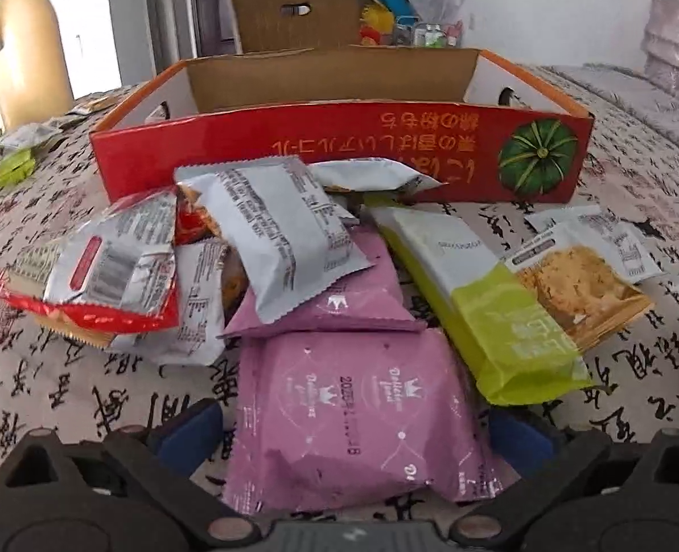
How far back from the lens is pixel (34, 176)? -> 36.8 centimeters or so.
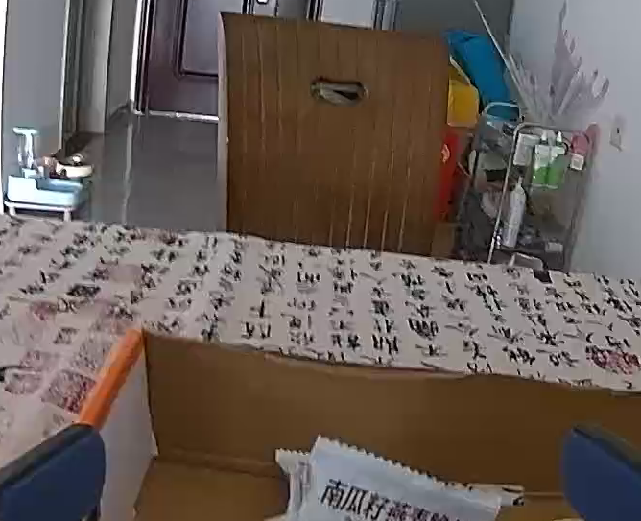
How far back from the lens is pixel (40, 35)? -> 282.9 centimeters or so.
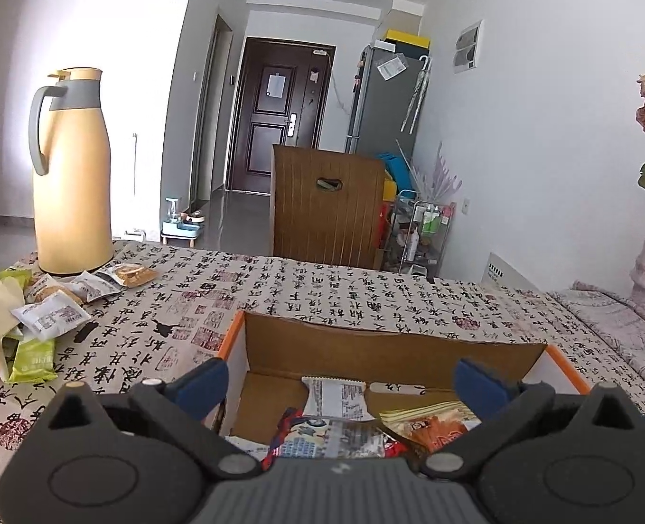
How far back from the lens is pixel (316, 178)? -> 113.2 centimeters or so.
